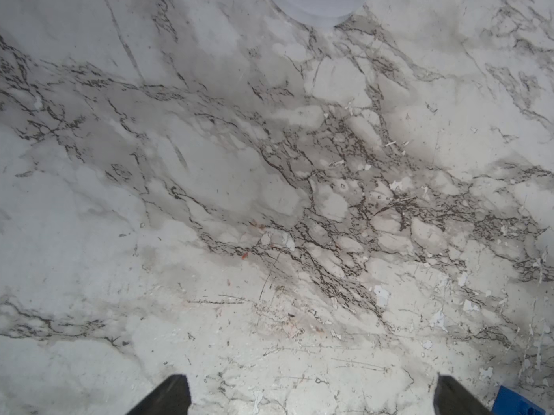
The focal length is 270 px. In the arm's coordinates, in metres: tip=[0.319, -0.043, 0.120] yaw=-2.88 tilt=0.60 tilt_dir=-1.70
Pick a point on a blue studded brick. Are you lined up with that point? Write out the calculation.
Blue studded brick: at (519, 412)
Where the gripper would land if lowered straight down: (271, 320)
Error right in the image ≈ 0.205 m
Error up in the image ≈ -0.079 m
Image right, in the arm's axes = (cos(yaw), sin(yaw)) = (cos(-2.88), sin(-2.88)) = (-0.966, -0.259)
Image up, in the arm's axes = (-sin(yaw), cos(yaw)) = (0.259, -0.966)
Move = error right * image right + error up * image up = 0.205 * (-0.966, -0.259) + (-0.079) * (0.259, -0.966) = (-0.218, 0.023) m
Target = tip + move = (0.319, -0.043) + (-0.218, 0.023) = (0.101, -0.020) m
Distance to move = sqrt((-0.218)^2 + 0.023^2) = 0.219 m
Lined up (within 0.02 m)? 0.219 >= 0.02, so no
